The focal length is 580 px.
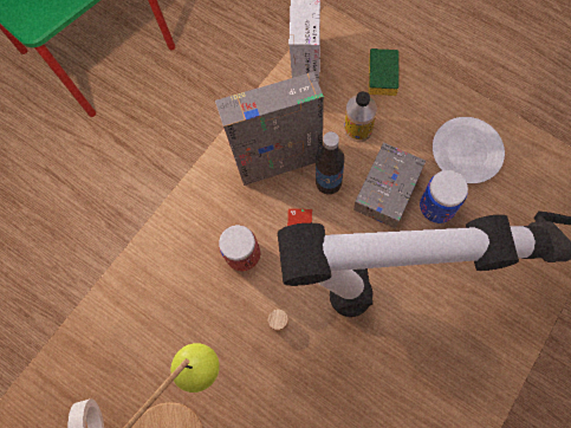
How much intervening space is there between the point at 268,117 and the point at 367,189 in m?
0.302

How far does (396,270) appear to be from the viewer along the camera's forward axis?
123.9 centimetres

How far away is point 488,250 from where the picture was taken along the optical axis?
86.6 cm

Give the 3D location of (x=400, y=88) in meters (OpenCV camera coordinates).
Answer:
(0.280, -0.306, 1.374)

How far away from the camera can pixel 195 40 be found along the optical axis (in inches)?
86.81

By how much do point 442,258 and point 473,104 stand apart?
2.079 ft

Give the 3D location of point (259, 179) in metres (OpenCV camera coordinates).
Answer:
(-0.056, -0.079, 1.309)

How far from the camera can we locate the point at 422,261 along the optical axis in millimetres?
853

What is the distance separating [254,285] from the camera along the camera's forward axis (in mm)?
1248

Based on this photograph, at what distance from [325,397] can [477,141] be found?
669 millimetres

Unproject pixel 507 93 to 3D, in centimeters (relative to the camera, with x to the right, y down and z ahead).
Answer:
(83.2, -44.9, 207.2)

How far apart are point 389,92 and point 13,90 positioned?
4.848 ft

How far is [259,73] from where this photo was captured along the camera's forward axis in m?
2.148

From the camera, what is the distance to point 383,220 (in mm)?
1253

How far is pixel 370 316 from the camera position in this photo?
3.981 feet

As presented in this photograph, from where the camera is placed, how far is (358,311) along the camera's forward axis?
1.183 metres
